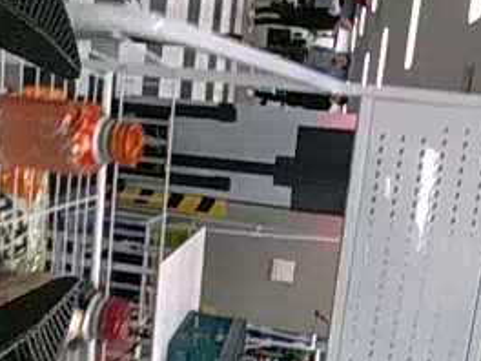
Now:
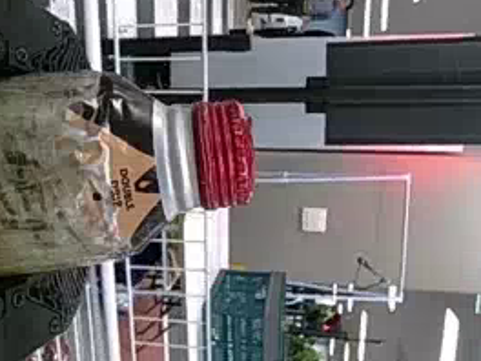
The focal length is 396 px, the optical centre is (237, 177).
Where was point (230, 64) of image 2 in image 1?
[221, 124]
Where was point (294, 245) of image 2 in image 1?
[264, 292]
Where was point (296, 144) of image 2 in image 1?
[272, 201]
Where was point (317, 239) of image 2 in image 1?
[285, 289]
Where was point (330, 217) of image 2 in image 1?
[297, 270]
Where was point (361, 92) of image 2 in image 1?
[320, 173]
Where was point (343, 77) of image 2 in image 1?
[306, 159]
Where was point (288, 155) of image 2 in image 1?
[265, 210]
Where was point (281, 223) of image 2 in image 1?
[253, 271]
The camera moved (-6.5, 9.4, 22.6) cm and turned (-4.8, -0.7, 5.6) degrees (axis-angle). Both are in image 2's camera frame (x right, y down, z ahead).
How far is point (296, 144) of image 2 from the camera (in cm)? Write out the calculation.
Match in image 1: (272, 201)
Lens distortion: small
Corrected for the turn = (272, 201) rotated by (4.8, 0.7, -5.6) degrees = (277, 164)
Parallax in y = 164 - 144 = 20 px
Pixels from centre = 164 - 177 = -13 px
Depth = (focal length * move down - pixels from centre * move ahead) / parallax = (396 * 9.4 - (-13) * 22.6) / 20 = (3722.4 - (-293.8)) / 20 = 4016.2 / 20 = 200.8 cm
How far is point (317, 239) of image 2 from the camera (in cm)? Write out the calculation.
Match in image 1: (285, 289)
Lens distortion: small
Corrected for the turn = (285, 289) rotated by (4.8, 0.7, -5.6) degrees = (298, 249)
Parallax in x = 298 - 317 = -19 px
Pixels from centre = 298 - 237 = 61 px
Depth = (focal length * move right - pixels from centre * move ahead) / parallax = (396 * (-6.5) - 61 * 22.6) / (-19) = (-2574 - 1378.6) / (-19) = -3952.6 / (-19) = 208.0 cm
